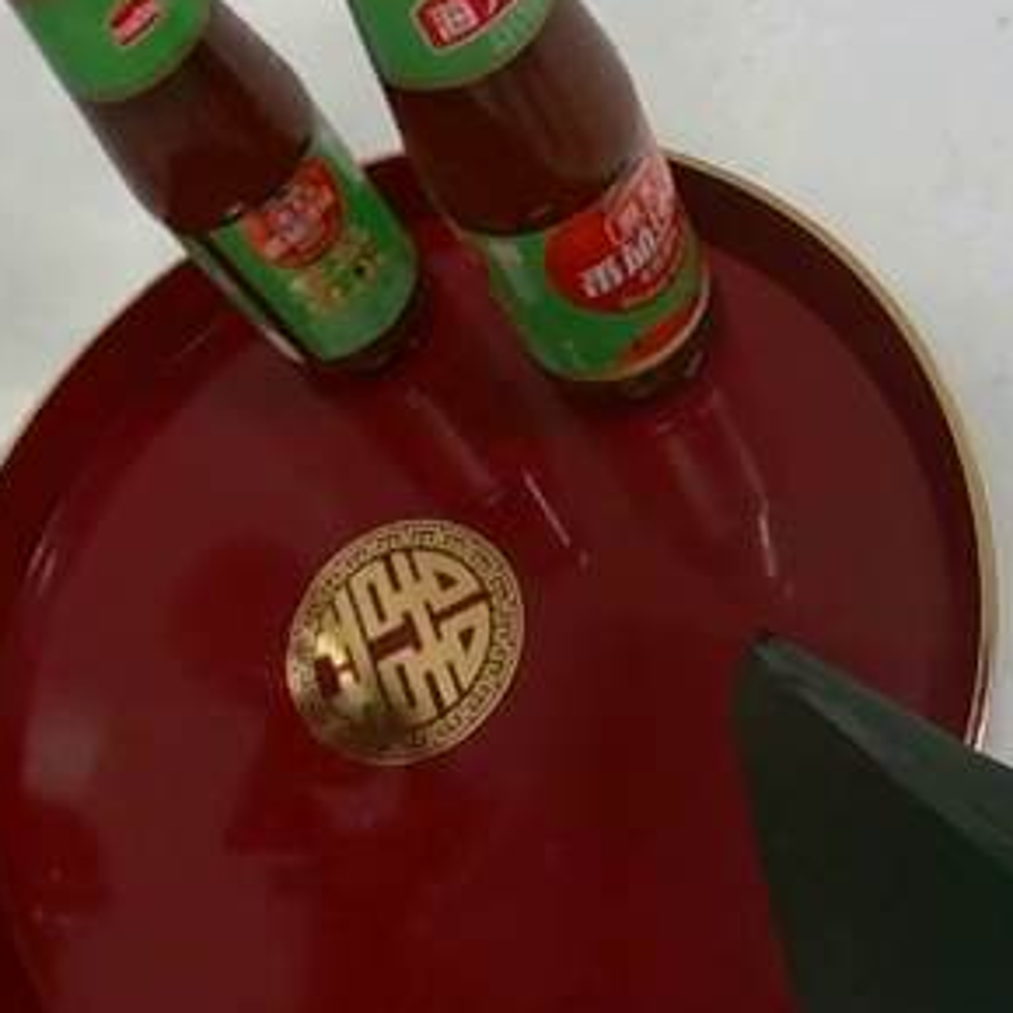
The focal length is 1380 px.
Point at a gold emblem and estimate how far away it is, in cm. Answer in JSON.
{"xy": [410, 644], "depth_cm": 37.3}
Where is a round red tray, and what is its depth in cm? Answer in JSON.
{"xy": [137, 951], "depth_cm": 36.9}
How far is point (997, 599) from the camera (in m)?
0.291
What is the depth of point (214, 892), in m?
0.367
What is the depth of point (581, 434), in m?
0.378
